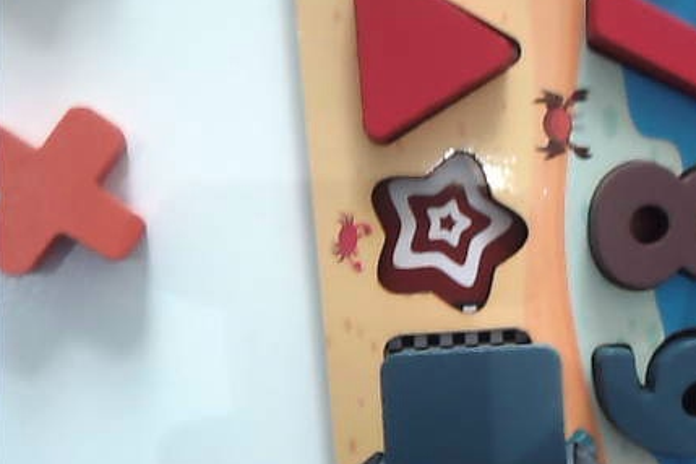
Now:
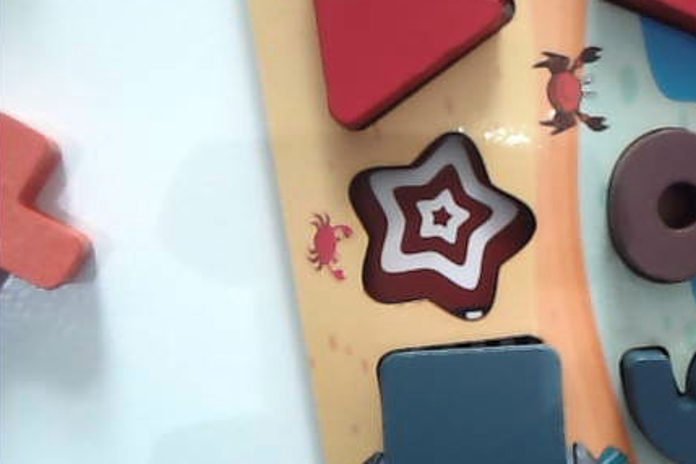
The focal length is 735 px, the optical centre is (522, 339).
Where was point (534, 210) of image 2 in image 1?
[526, 221]
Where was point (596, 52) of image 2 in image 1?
[585, 94]
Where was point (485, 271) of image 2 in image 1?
[482, 272]
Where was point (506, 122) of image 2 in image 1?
[508, 146]
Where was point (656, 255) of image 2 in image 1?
[627, 266]
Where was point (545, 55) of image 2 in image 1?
[543, 93]
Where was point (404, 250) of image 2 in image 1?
[414, 249]
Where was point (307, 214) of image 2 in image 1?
[334, 213]
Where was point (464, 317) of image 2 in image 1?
[462, 309]
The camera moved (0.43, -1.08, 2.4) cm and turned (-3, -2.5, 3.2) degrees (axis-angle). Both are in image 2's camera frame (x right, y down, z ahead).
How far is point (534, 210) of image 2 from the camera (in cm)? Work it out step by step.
Match in image 1: (526, 221)
Lens distortion: small
Corrected for the turn = (526, 221) rotated by (3, 2.5, -3.2) degrees = (551, 180)
Disparity in y = 180 - 210 = -30 px
Pixels from centre = 180 - 339 = -159 px
Depth = (focal length * move down - pixels from centre * move ahead) / disparity = (735 * (-1.08) - (-159) * 2.4) / (-30) = (-793.8 - (-381.6)) / (-30) = -412.2 / (-30) = 13.7 cm
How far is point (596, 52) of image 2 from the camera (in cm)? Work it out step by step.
Match in image 1: (585, 94)
Lens distortion: small
Corrected for the turn = (585, 94) rotated by (3, 2.5, -3.2) degrees = (604, 45)
Disparity in x = 604 - 596 = 8 px, too small to triangulate
Depth by eye ~ 13.5 cm
